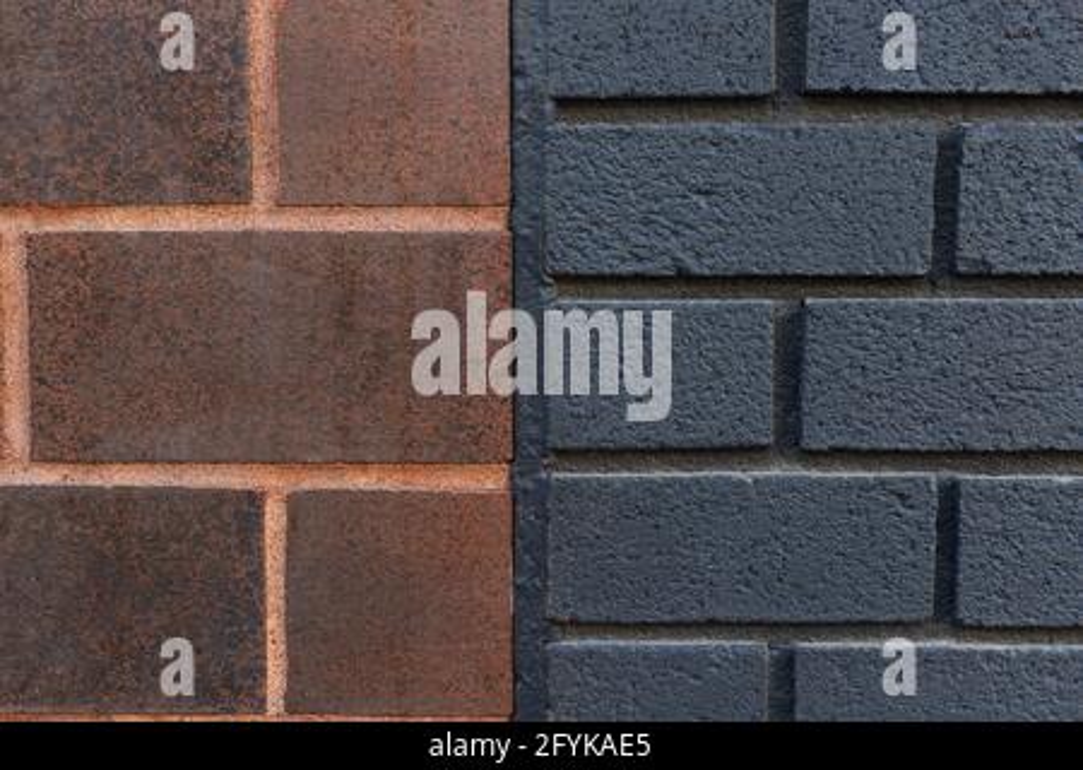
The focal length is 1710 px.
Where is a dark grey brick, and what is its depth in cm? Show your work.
Position in the image: (742, 547)
Edge pixels: (549, 547), (930, 547)
Size in the image = 930 − 549 = 381 px
Real size ≈ 20.2 cm
Distance from the camera = focal length × real size / size in the image = 1710 × 20.2 / 381 = 90.7 cm
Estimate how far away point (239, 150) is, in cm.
89.5
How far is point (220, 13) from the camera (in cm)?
88.7
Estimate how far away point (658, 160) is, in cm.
89.1
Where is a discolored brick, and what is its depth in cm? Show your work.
Position in the image: (251, 345)
Edge pixels: (34, 345), (501, 301)
Size in the image = √((501 − 34)² + (345 − 301)²) = 469 px
Real size ≈ 24.7 cm
Distance from the camera = focal length × real size / size in the image = 1710 × 24.7 / 469 = 90.1 cm
